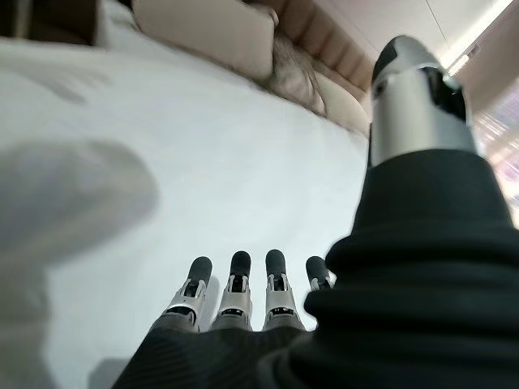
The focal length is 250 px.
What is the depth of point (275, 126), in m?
0.560
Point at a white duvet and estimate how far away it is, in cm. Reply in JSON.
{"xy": [173, 162], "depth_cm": 34.1}
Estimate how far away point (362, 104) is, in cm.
223.1
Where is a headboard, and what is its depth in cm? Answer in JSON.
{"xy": [339, 58], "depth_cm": 164.6}
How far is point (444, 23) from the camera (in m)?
2.053
